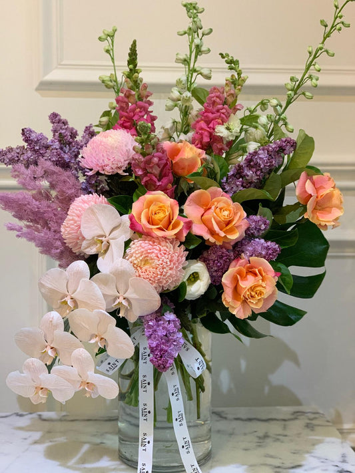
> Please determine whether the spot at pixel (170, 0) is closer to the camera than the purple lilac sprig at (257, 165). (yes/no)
No.
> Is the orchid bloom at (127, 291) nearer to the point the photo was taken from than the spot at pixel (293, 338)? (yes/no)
Yes.
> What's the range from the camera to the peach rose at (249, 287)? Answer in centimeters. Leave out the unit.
121.1
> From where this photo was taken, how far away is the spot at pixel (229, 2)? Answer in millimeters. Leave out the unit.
1767
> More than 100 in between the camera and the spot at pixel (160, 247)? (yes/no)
No.
